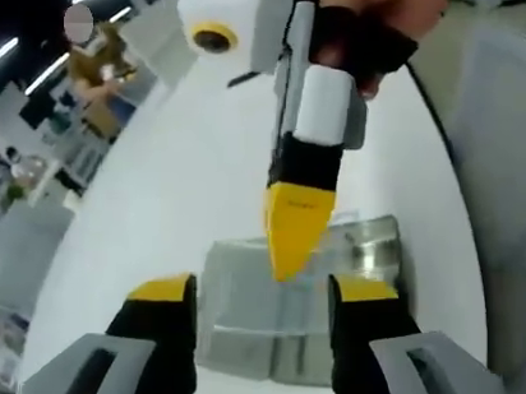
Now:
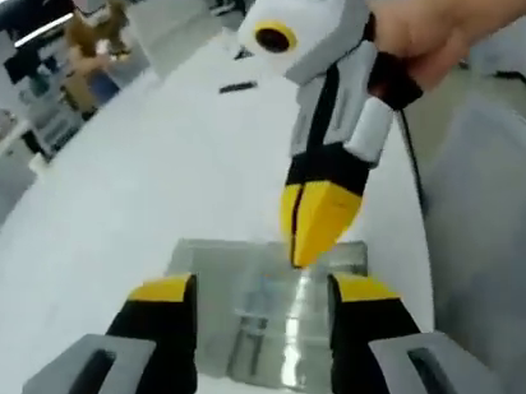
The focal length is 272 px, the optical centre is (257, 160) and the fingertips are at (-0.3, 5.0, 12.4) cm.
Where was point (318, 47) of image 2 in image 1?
[258, 33]
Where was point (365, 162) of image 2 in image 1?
[330, 146]
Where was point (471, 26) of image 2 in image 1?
out of view
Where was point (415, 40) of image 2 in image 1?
out of view
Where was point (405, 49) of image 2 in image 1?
out of view
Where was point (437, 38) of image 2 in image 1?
out of view
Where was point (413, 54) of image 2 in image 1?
out of view
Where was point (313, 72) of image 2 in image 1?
[274, 56]
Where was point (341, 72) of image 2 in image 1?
[291, 48]
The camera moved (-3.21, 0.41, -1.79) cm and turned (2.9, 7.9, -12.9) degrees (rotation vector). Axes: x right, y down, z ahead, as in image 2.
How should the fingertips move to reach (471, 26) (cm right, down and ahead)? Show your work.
Match in image 1: out of view, so can't triangulate
Estimated depth ≈ 14.2 cm
Right of the camera ≈ 16.8 cm
Down from the camera ≈ -10.5 cm
From the fingertips = (right, down, depth) - fingertips = (16.8, -10.5, 14.2) - (-0.3, 5.0, 12.4) = (17.1, -15.5, 1.8) cm
Between the fingers? no
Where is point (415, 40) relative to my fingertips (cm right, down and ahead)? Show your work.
Match in image 1: out of view, so can't triangulate
Estimated depth ≈ 14.7 cm
Right of the camera ≈ 10.7 cm
Down from the camera ≈ -8.1 cm
From the fingertips = (right, down, depth) - fingertips = (10.7, -8.1, 14.7) - (-0.3, 5.0, 12.4) = (11.0, -13.1, 2.3) cm
Between the fingers? no
